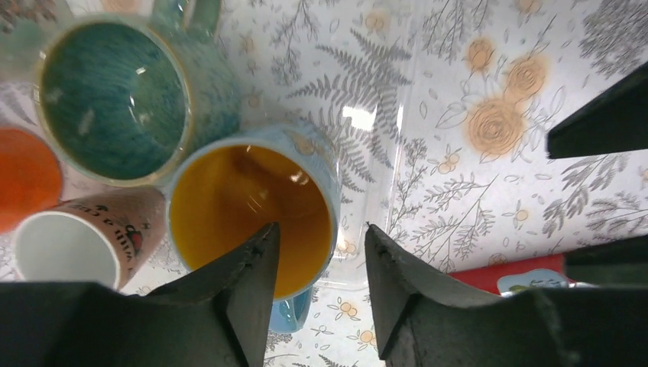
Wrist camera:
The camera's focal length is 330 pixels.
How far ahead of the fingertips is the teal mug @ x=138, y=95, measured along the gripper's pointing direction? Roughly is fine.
13 cm.
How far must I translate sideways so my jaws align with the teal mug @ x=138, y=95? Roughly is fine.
Left: 14 cm.
